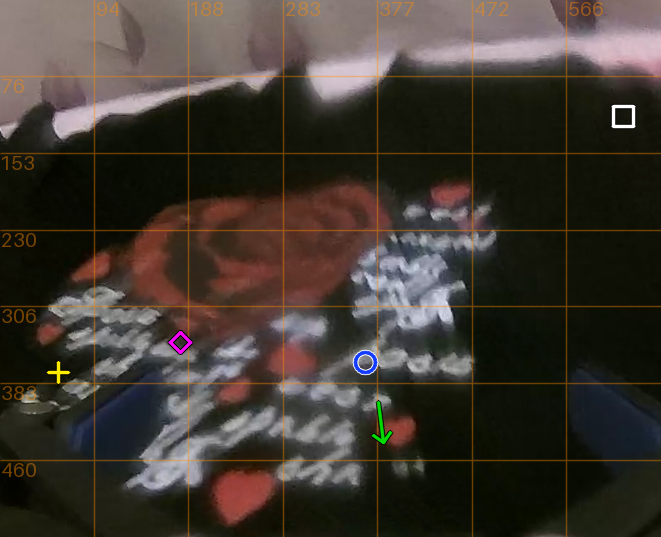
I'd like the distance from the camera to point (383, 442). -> approximately 20.1 centimeters
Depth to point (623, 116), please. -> approximately 32.9 centimeters
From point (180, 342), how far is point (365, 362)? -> approximately 8.5 centimeters
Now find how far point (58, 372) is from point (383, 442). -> approximately 15.7 centimeters
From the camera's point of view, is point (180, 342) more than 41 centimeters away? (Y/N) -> N
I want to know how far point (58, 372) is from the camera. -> approximately 26.6 centimeters
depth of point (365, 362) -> approximately 23.3 centimeters
